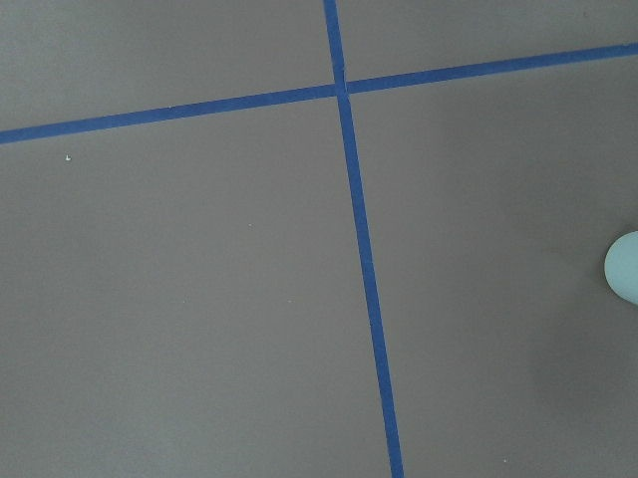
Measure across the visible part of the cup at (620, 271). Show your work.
Actual size ≈ 4.7 cm
Edges: (620, 237), (620, 297)
Size in the image = 297 - 237 = 60 px
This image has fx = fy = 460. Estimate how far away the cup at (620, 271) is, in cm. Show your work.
Depth = focal length × actual size / size in the image = 460 × 4.7 / 60 = 36.0 cm
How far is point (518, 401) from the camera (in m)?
0.379
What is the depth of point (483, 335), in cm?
37.8
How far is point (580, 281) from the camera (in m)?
0.378
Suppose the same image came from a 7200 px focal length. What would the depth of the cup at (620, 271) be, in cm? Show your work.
Depth = focal length × actual size / size in the image = 7200 × 4.7 / 60 = 564.0 cm
